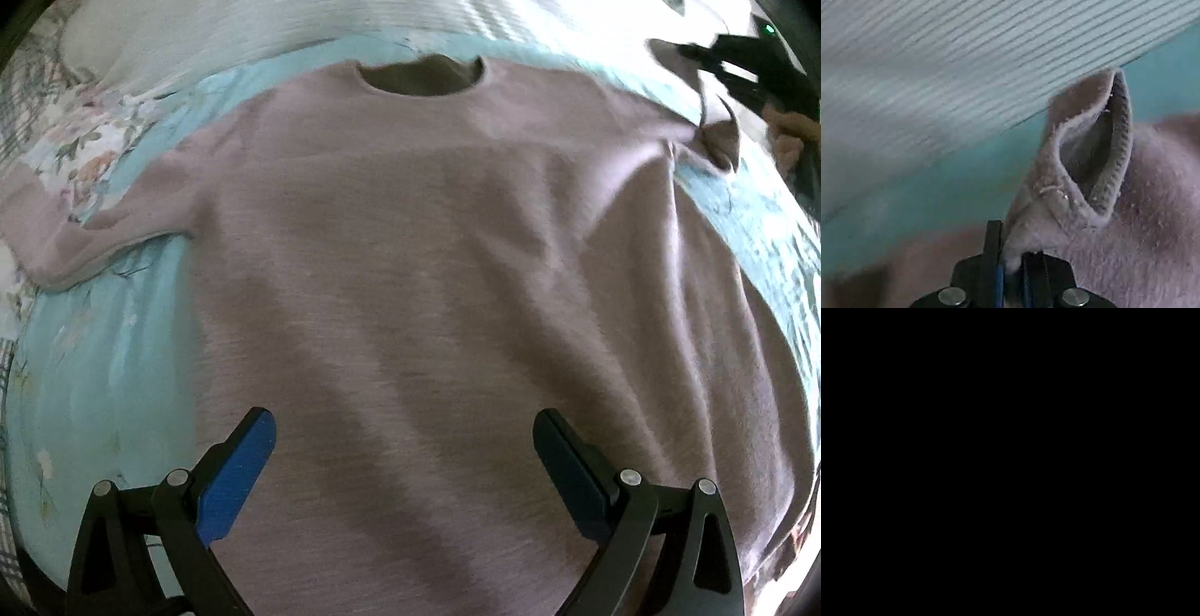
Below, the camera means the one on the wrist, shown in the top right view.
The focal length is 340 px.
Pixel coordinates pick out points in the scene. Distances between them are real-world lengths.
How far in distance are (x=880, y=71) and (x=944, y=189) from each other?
16.0 cm

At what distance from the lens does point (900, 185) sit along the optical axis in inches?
18.49

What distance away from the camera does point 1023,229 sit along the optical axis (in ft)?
0.33

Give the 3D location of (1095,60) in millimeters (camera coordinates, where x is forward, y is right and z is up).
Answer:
(333, 87, 94)

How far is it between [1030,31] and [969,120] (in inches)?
4.94

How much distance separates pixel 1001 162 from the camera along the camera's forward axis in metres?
0.38

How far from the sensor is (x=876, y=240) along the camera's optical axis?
44.5cm

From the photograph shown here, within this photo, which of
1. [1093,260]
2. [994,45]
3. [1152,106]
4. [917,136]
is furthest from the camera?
[917,136]

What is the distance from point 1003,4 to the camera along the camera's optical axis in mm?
308

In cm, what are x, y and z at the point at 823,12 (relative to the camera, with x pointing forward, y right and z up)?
(32.3, -21.2, 15.8)

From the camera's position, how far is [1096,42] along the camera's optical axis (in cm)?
32.2

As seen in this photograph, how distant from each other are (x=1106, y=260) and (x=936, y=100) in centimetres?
29.2

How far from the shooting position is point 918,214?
0.42m

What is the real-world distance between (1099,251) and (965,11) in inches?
10.53

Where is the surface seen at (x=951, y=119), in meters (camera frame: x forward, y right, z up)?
(0.392, -0.067, 0.040)

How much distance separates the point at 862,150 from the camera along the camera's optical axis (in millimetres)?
431

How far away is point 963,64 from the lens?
0.35 metres

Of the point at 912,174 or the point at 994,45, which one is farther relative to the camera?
the point at 912,174

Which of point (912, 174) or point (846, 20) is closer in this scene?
point (846, 20)

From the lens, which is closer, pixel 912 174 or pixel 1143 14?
pixel 1143 14

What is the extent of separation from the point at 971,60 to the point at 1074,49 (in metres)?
0.11

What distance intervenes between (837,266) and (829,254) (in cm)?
5.0

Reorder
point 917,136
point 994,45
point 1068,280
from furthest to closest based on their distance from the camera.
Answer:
point 917,136
point 994,45
point 1068,280
